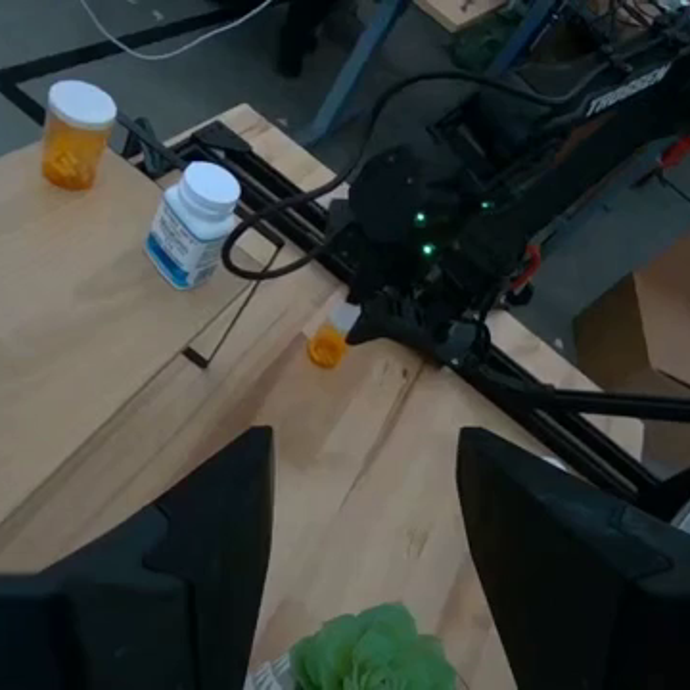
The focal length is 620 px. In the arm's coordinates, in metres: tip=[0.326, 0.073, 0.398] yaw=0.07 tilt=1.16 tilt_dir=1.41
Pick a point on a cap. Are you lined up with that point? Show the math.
Cap: pixel (77, 102)
Where the gripper would land, going straight down: below the picture
Gap right in the picture ≈ -0.110 m
Gap up in the picture ≈ 0.355 m
Picture right, in the arm's axes = (cos(yaw), sin(yaw)) = (cos(0.07), sin(0.07)) = (0.998, 0.070)
Picture up, in the arm's axes = (-sin(yaw), cos(yaw)) = (-0.070, 0.998)
Move = gap right × picture right + gap up × picture up = -0.110 × (0.998, 0.070) + 0.355 × (-0.070, 0.998) = (-0.135, 0.347) m
Goal = tip + move = (0.326, 0.073) + (-0.135, 0.347) = (0.191, 0.420) m
Distance to move = √((-0.135)² + 0.347²) = 0.372 m
Lined up (within 0.02 m)? 0.372 ≥ 0.02, so no
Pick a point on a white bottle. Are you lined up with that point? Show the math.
White bottle: pixel (192, 223)
Where the gripper would land, going straight down: below the picture
Gap right in the picture ≈ -0.014 m
Gap up in the picture ≈ 0.284 m
Picture right, in the arm's axes = (cos(yaw), sin(yaw)) = (cos(0.07), sin(0.07)) = (0.998, 0.070)
Picture up, in the arm's axes = (-sin(yaw), cos(yaw)) = (-0.070, 0.998)
Move = gap right × picture right + gap up × picture up = -0.014 × (0.998, 0.070) + 0.284 × (-0.070, 0.998) = (-0.034, 0.282) m
Goal = tip + move = (0.326, 0.073) + (-0.034, 0.282) = (0.292, 0.355) m
Distance to move = √((-0.034)² + 0.282²) = 0.284 m
Lined up (within 0.02 m)? 0.284 ≥ 0.02, so no
